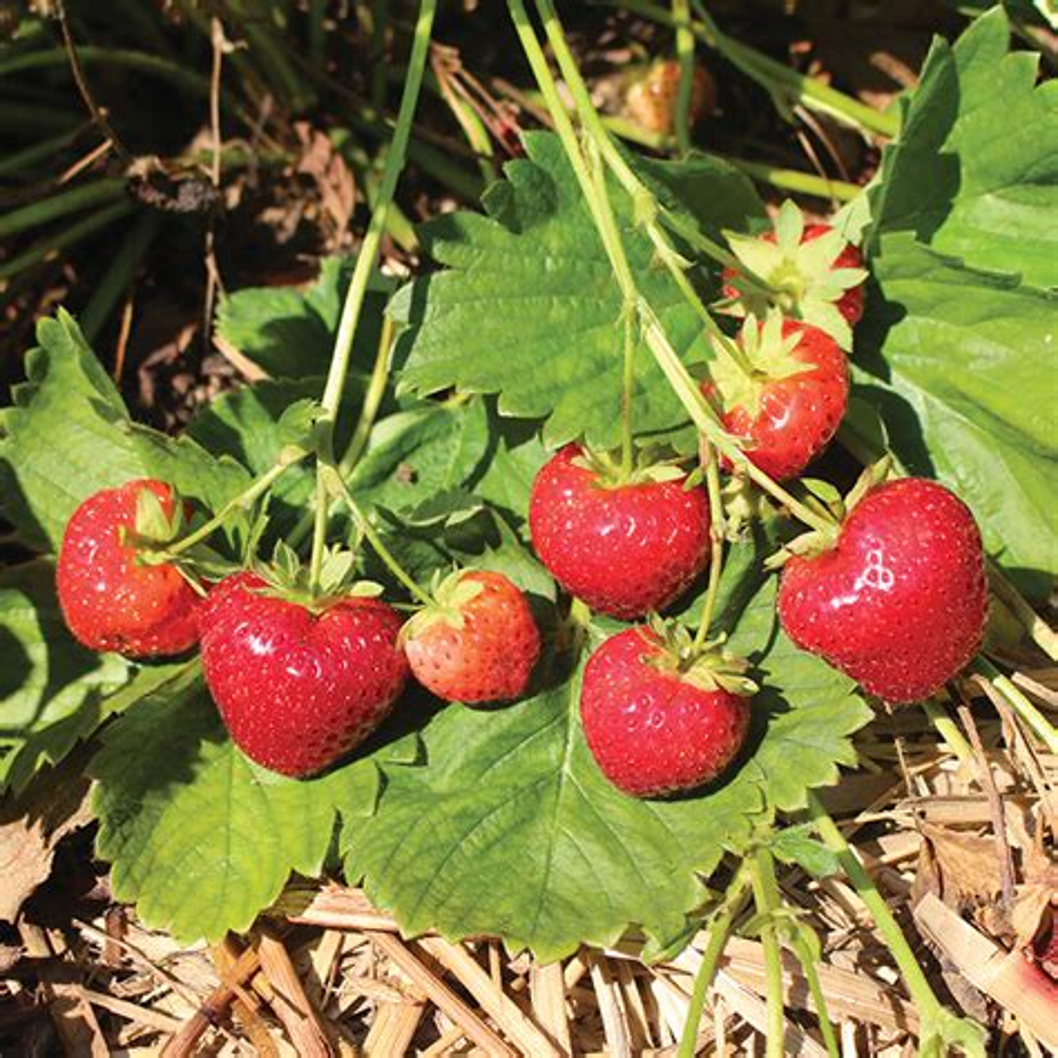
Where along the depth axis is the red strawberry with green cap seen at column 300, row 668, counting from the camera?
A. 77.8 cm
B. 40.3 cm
B
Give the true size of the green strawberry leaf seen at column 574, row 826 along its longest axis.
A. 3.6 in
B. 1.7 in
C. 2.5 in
A
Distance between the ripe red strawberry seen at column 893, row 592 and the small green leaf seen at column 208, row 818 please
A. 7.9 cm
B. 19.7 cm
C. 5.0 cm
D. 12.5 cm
D
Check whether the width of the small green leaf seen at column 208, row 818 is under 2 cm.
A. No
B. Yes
A
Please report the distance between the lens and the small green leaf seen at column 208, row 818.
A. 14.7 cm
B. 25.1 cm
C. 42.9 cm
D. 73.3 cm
C
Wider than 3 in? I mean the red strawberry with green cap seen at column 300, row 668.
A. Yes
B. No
B
